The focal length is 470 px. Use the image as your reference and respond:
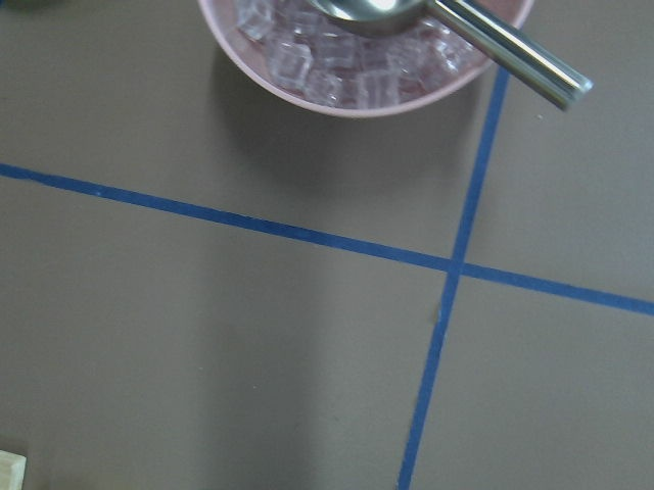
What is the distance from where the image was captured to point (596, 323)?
36.0cm

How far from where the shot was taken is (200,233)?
0.374 metres

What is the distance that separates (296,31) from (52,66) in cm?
20.8

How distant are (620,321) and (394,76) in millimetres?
251

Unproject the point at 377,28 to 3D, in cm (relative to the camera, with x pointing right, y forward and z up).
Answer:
(2.8, 26.9, 12.3)

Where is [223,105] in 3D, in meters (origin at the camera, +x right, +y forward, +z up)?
(-0.082, 0.369, 0.108)

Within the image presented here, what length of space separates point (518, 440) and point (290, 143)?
29.1 cm

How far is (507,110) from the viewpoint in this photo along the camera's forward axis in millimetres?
357

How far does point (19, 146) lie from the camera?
38.0 cm

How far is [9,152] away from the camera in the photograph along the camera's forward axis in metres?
0.381

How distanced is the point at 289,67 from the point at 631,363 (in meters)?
0.335

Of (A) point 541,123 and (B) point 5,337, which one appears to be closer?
(A) point 541,123

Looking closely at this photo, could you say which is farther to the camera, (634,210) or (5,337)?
(5,337)

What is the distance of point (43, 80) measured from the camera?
377mm

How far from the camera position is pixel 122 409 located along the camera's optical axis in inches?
15.12

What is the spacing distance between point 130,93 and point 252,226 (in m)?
0.143

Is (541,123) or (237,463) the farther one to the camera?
(237,463)

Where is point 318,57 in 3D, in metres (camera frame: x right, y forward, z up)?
(-0.007, 0.315, 0.124)

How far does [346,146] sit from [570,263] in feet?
0.632

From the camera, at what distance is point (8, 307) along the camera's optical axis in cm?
38.6

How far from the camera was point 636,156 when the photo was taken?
0.353 meters
